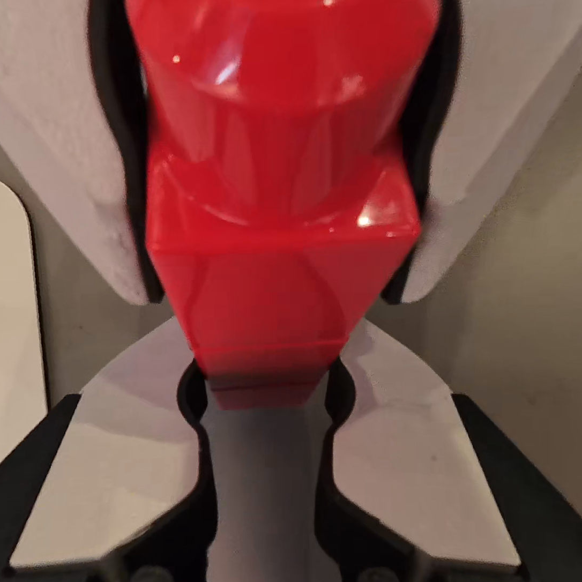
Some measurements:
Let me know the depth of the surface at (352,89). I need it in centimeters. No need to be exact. 4 cm
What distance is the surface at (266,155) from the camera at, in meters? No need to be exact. 0.04 m
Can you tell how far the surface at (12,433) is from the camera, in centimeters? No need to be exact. 17 cm
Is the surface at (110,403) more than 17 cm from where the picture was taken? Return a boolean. false
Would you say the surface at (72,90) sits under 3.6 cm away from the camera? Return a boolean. false
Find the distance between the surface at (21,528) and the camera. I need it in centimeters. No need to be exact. 6 cm
